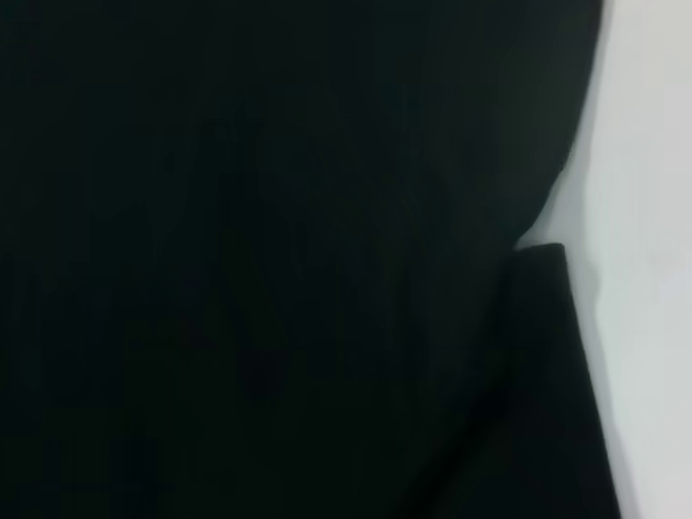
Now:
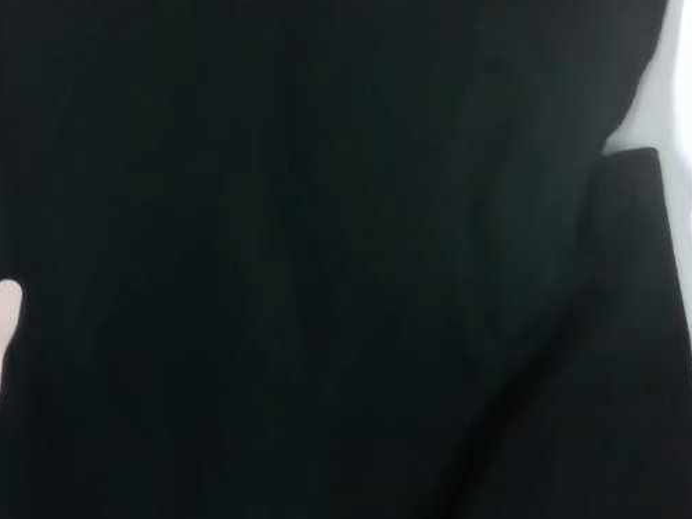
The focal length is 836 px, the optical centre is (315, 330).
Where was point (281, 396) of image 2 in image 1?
[221, 474]
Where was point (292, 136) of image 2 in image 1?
[240, 227]
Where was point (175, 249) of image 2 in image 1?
[127, 332]
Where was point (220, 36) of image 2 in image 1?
[177, 135]
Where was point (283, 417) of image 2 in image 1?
[221, 494]
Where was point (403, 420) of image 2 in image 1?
[333, 497]
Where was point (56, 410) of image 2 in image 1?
[8, 486]
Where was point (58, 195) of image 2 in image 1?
[22, 280]
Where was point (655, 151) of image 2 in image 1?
[562, 247]
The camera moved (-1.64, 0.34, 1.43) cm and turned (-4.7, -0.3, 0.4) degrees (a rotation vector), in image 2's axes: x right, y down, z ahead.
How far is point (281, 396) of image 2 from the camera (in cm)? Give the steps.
In image 1: (221, 474)
Lens distortion: small
With the camera's turn undone = (221, 474) rotated by (4.7, 0.3, -0.4) degrees = (227, 405)
Parallax in x = 227 − 281 = -54 px
Pixels from centre = 227 − 315 = -88 px
Depth = (focal length × move right − pixels from centre × move ahead) / parallax = (836 × (-1.64) − (-88) × 1.43) / (-54) = (-1371.04 − (-125.84)) / (-54) = -1245.2 / (-54) = 23.1 cm
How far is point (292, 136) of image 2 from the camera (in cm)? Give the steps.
In image 1: (240, 227)
Lens distortion: small
With the camera's turn undone = (240, 227) rotated by (4.7, 0.3, -0.4) degrees = (242, 157)
Parallax in x = 242 − 292 = -50 px
Pixels from centre = 242 − 315 = -73 px
Depth = (focal length × move right − pixels from centre × move ahead) / parallax = (836 × (-1.64) − (-73) × 1.43) / (-50) = (-1371.04 − (-104.39)) / (-50) = -1266.65 / (-50) = 25.3 cm
